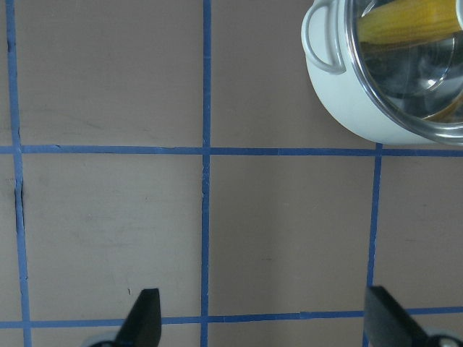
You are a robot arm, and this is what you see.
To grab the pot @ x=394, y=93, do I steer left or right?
right
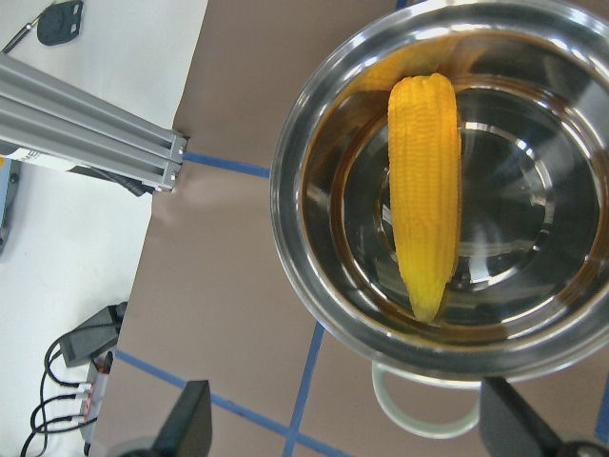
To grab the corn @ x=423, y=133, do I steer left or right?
right
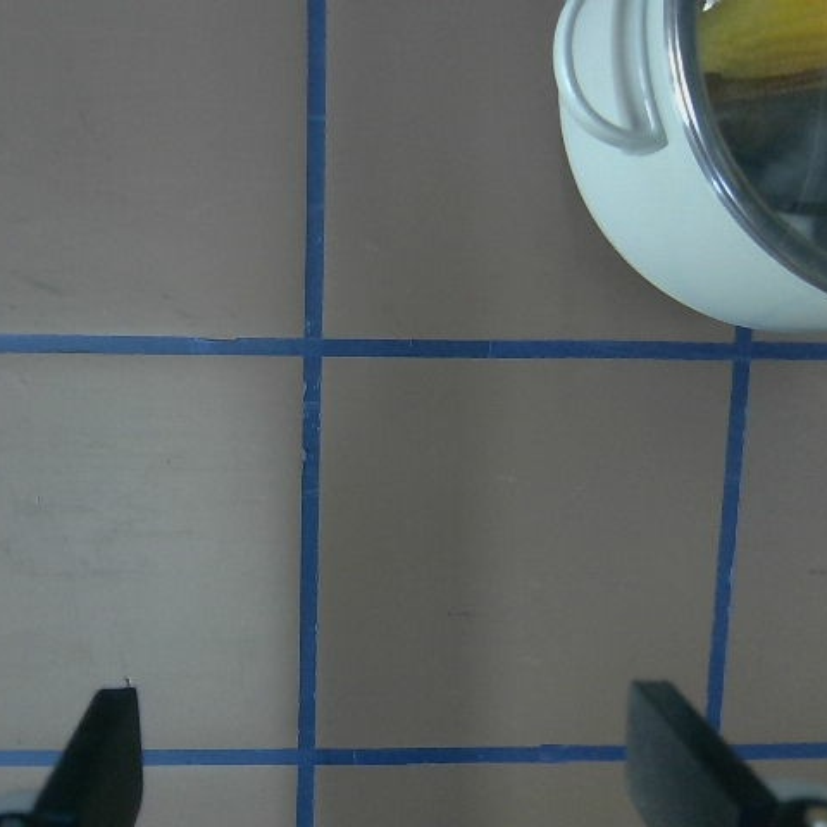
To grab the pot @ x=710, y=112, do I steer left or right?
right
